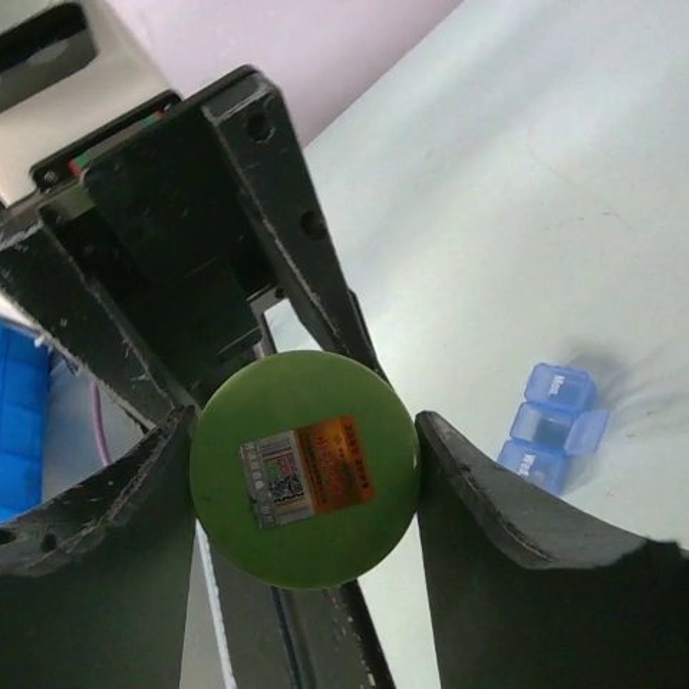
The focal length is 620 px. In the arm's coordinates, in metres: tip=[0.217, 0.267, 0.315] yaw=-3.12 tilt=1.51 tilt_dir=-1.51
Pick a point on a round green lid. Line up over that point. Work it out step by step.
Round green lid: at (306, 441)
Where the gripper would land: (614, 624)
Offset right in the picture: about 0.010 m, ignoring height (the point only appears left of the landing spot because of the viewpoint)
Offset up in the picture: about -0.015 m, ignoring height (the point only appears above the landing spot because of the viewpoint)
Picture right, in the arm's axes = (cos(yaw), sin(yaw)) = (cos(-3.12), sin(-3.12)) = (-1.000, -0.022)
Picture up, in the arm's axes = (-sin(yaw), cos(yaw)) = (0.022, -1.000)
Move = offset right * picture right + offset up * picture up = 0.010 * (-1.000, -0.022) + (-0.015) * (0.022, -1.000) = (-0.010, 0.015) m
New position = tip + move = (0.217, 0.267) + (-0.010, 0.015) = (0.207, 0.282) m
Distance to move = sqrt((-0.010)^2 + 0.015^2) = 0.018 m
Lined up before the move (within 0.02 m)? 0.018 < 0.02, so yes
